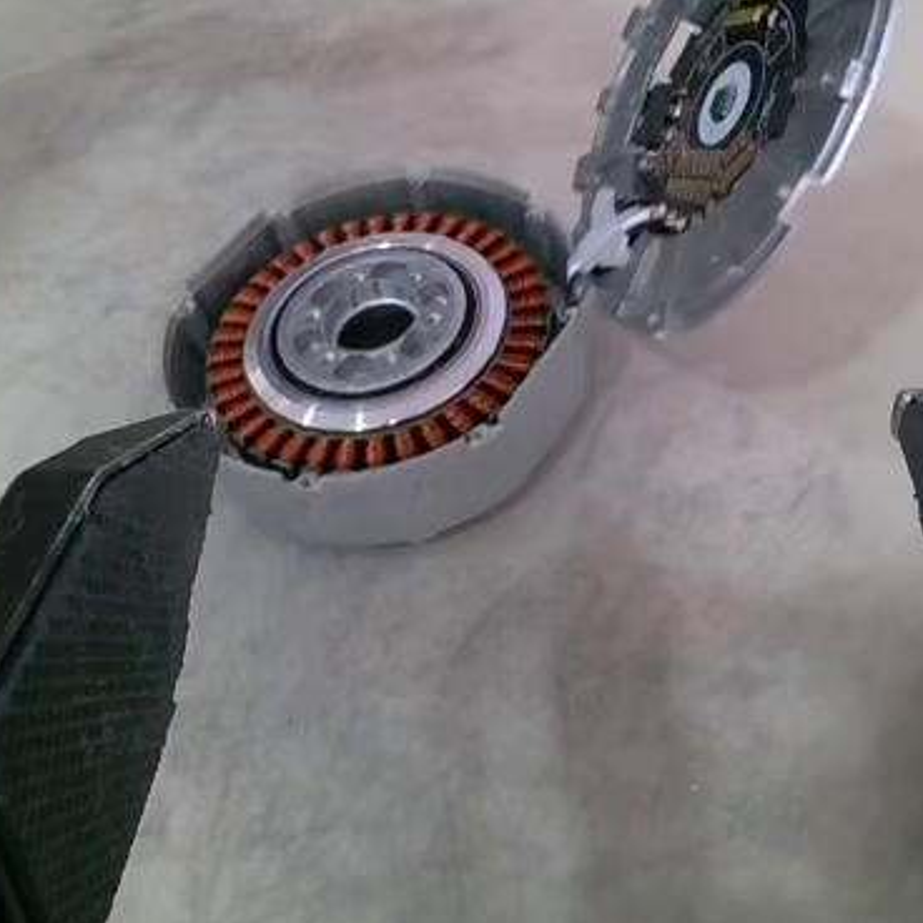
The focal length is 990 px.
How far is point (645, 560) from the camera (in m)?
0.202
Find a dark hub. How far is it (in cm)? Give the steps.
Pixel: (369, 334)
Opposite edges: (338, 345), (408, 310)
Size in pixels = √((408 - 338)² + (345 - 310)²) = 78 px
True size ≈ 1.8 cm
Depth = focal length · true size / size in pixels = 990 · 1.8 / 78 = 22.8 cm
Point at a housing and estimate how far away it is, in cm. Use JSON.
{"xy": [838, 31], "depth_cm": 15.8}
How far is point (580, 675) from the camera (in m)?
0.190
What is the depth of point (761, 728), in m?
0.176
